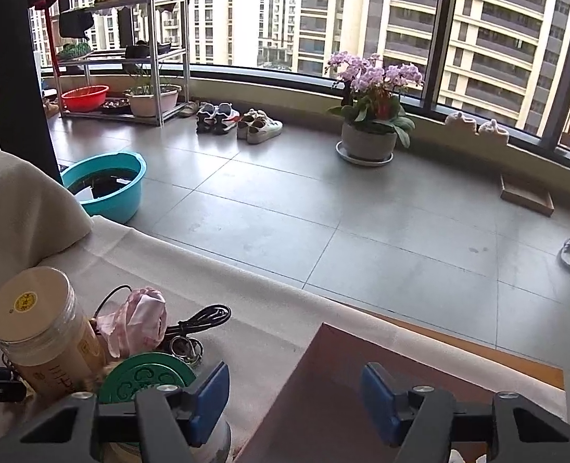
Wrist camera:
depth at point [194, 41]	2.2 m.
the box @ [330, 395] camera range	0.3 m.
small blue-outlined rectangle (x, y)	Can't see any small blue-outlined rectangle.
